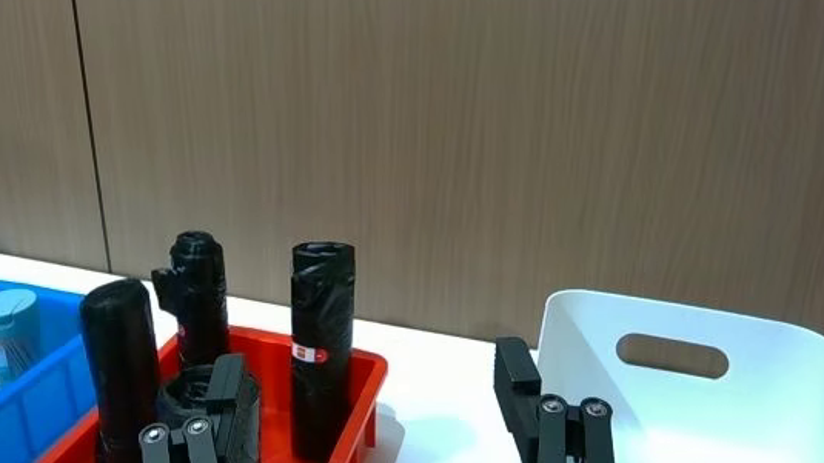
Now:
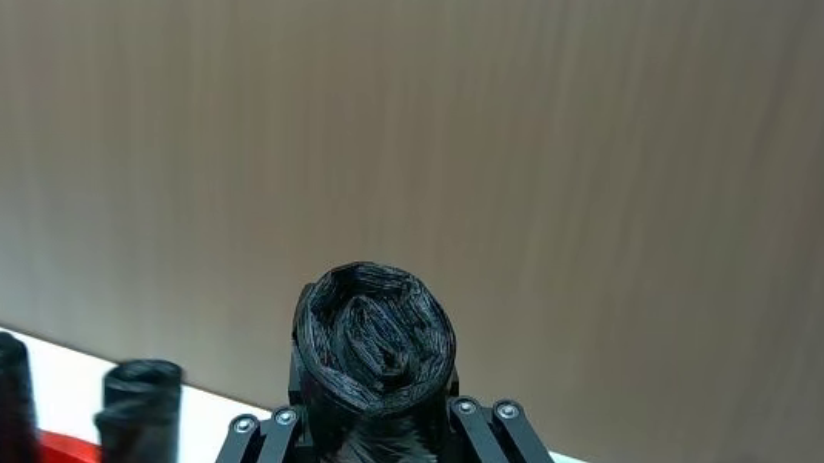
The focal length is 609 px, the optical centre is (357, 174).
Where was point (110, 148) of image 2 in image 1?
[234, 104]
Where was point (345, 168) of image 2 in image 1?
[447, 96]
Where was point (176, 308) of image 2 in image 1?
[295, 242]
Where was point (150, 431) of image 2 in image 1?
[337, 289]
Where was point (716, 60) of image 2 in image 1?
out of view
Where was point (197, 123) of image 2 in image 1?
[314, 73]
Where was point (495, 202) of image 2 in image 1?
[578, 109]
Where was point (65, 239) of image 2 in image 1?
[191, 192]
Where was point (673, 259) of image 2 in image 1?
[733, 139]
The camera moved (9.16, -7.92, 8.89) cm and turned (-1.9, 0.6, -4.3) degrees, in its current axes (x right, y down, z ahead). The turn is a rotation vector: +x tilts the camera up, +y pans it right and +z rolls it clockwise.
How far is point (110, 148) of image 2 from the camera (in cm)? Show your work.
Same point in image 1: (234, 104)
Lens distortion: small
With the camera's turn undone = (234, 104) rotated by (1.9, -0.6, 4.3) degrees = (233, 74)
Parallax in x = 233 − 110 = 123 px
Pixels from centre = 233 − 357 = -124 px
Depth = (focal length × move right − pixels from centre × move ahead) / parallax = (609 × 9.16 − (-124) × 8.89) / 123 = (5578.44 − (-1102.36)) / 123 = 6680.8 / 123 = 54.3 cm
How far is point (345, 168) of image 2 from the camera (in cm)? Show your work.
Same point in image 1: (447, 96)
Lens distortion: small
With the camera's turn undone = (447, 96) rotated by (1.9, -0.6, 4.3) degrees = (447, 82)
Parallax in x = 447 − 345 = 102 px
Pixels from centre = 447 − 357 = 90 px
Depth = (focal length × move right − pixels from centre × move ahead) / parallax = (609 × 9.16 − 90 × 8.89) / 102 = (5578.44 − 800.1) / 102 = 4778.34 / 102 = 46.8 cm
